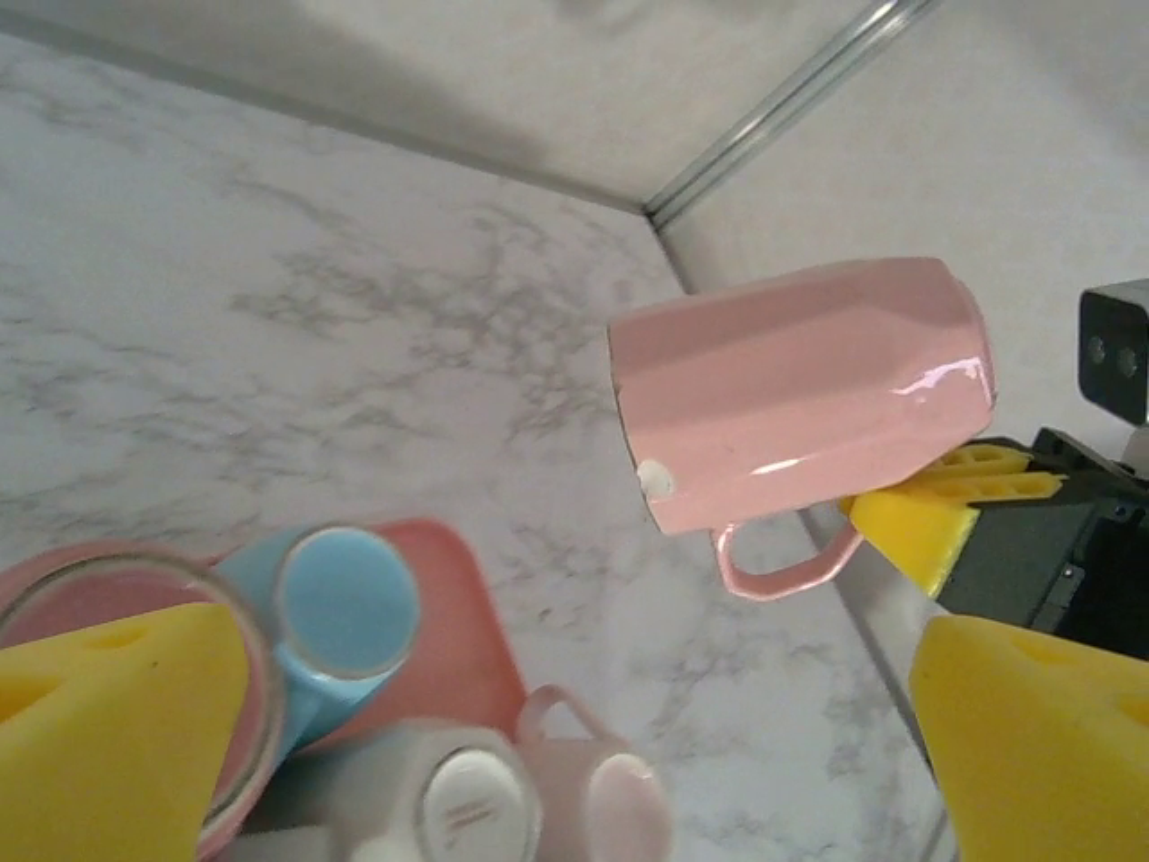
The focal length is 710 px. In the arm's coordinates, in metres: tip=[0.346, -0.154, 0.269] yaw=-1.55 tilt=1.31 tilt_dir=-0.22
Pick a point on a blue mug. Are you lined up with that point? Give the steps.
Blue mug: pixel (329, 591)
Spot straight below the gripper: (214, 808)
Error right in the picture ≈ 0.021 m
Error up in the picture ≈ 0.074 m
Picture right, in the arm's axes = (cos(yaw), sin(yaw)) = (cos(-1.55), sin(-1.55)) = (0.021, -1.000)
Picture up, in the arm's axes = (-sin(yaw), cos(yaw)) = (1.000, 0.021)
Move = error right × picture right + error up × picture up = 0.021 × (0.021, -1.000) + 0.074 × (1.000, 0.021) = (0.074, -0.019) m
New position = tip + move = (0.346, -0.154) + (0.074, -0.019) = (0.420, -0.173) m
Distance to move = √(0.074² + (-0.019)²) = 0.076 m
Lined up (within 0.02 m)? 0.076 ≥ 0.02, so no
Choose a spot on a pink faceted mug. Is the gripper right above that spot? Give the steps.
Pink faceted mug: pixel (808, 387)
Spot straight below the gripper: (214, 808)
Error right in the picture ≈ 0.090 m
Error up in the picture ≈ 0.107 m
Picture right, in the arm's axes = (cos(yaw), sin(yaw)) = (cos(-1.55), sin(-1.55)) = (0.021, -1.000)
Picture up, in the arm's axes = (-sin(yaw), cos(yaw)) = (1.000, 0.021)
Move = error right × picture right + error up × picture up = 0.090 × (0.021, -1.000) + 0.107 × (1.000, 0.021) = (0.109, -0.088) m
New position = tip + move = (0.346, -0.154) + (0.109, -0.088) = (0.455, -0.242) m
Distance to move = √(0.109² + (-0.088)²) = 0.140 m
Lined up (within 0.02 m)? 0.140 ≥ 0.02, so no
